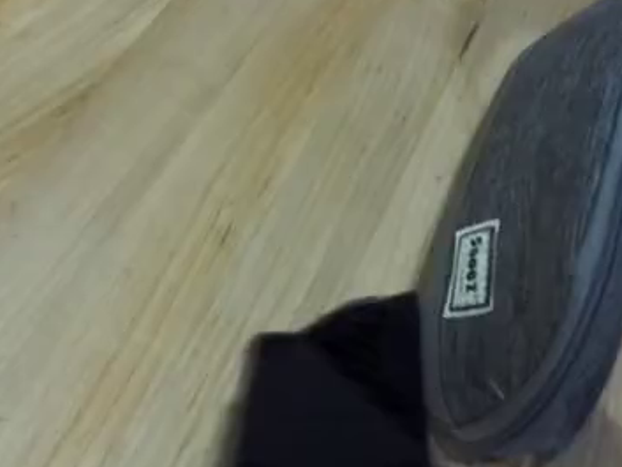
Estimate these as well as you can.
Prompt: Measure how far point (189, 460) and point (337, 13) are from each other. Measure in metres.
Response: About 0.228 meters

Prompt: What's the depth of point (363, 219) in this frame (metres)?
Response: About 0.282 meters

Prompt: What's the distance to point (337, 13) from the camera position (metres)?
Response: About 0.337 meters

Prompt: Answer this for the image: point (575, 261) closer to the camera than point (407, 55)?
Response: Yes

